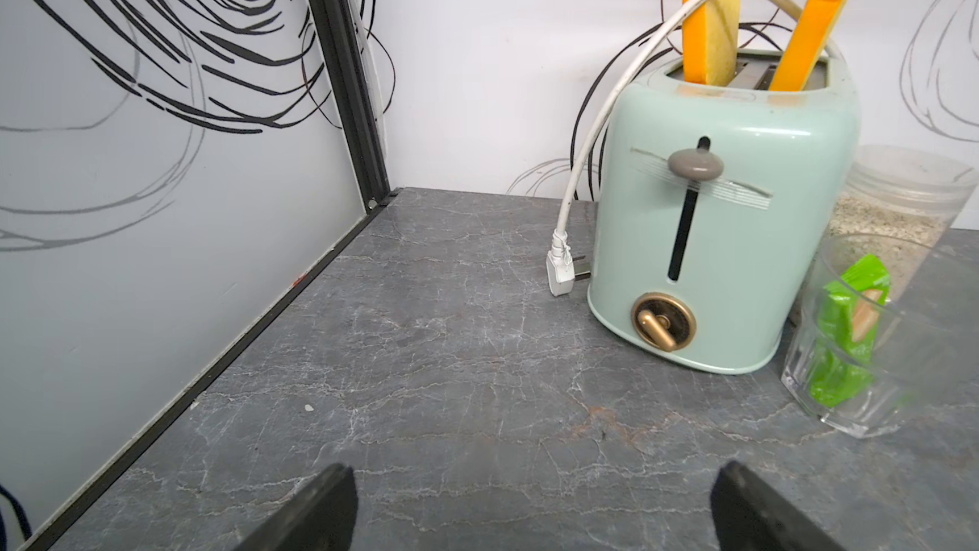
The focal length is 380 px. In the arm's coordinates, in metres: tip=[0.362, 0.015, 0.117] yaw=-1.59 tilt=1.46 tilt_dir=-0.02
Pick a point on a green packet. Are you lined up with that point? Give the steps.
Green packet: at (840, 381)
Going straight down, the gripper lands: below the image
Offset right in the image ~ 0.177 m
Offset up in the image ~ 0.095 m
Image right, in the arm's axes = (cos(yaw), sin(yaw)) = (cos(-1.59), sin(-1.59)) = (-0.019, -1.000)
Image up, in the arm's axes = (-sin(yaw), cos(yaw)) = (1.000, -0.019)
Move = offset right * image right + offset up * image up = 0.177 * (-0.019, -1.000) + 0.095 * (1.000, -0.019) = (0.092, -0.179) m
New position = tip + move = (0.362, 0.015) + (0.092, -0.179) = (0.454, -0.164) m
Distance to move = sqrt(0.092**2 + (-0.179)**2) = 0.201 m
Lined up (within 0.02 m)? 0.201 >= 0.02, so no
